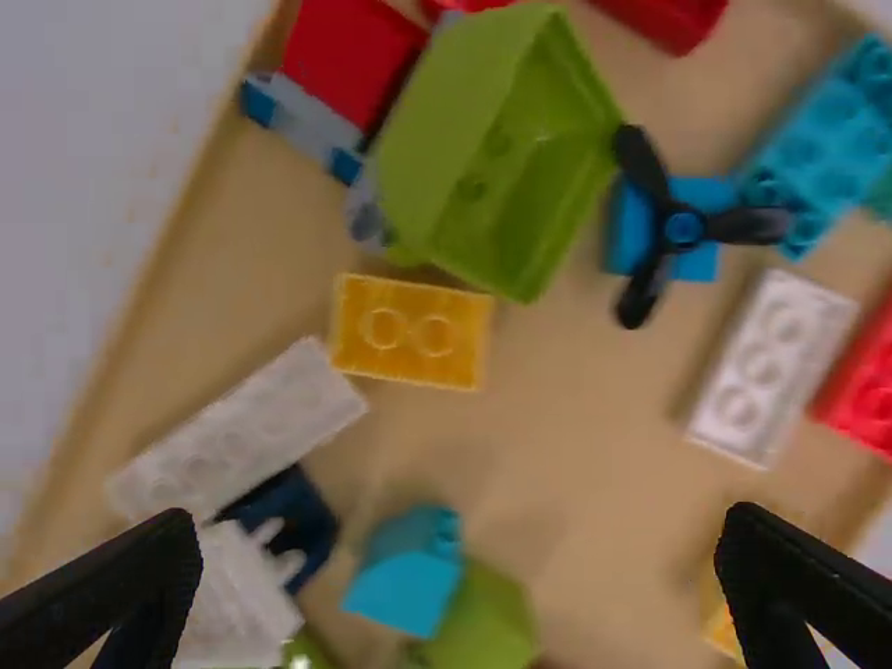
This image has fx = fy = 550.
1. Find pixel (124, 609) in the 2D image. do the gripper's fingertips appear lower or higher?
higher
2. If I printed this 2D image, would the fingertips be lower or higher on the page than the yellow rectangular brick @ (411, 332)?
lower
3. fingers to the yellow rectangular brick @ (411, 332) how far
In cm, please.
9.2 centimetres
